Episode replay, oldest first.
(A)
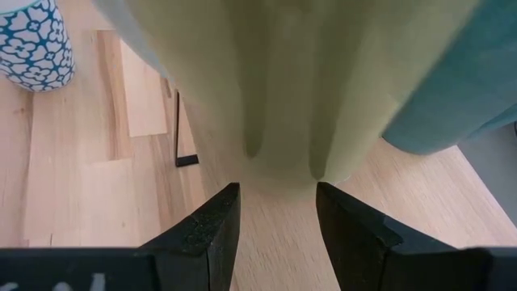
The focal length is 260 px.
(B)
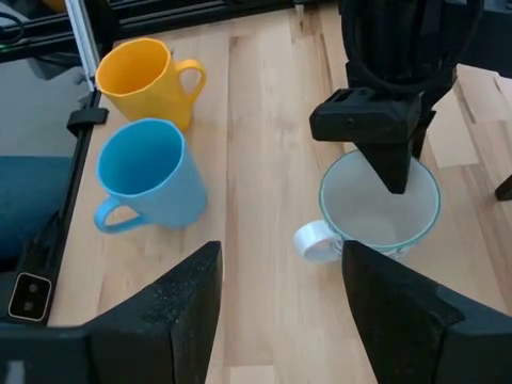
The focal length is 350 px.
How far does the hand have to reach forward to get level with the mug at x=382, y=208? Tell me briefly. 0.174 m ahead.
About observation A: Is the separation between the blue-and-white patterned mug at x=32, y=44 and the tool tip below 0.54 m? Yes.
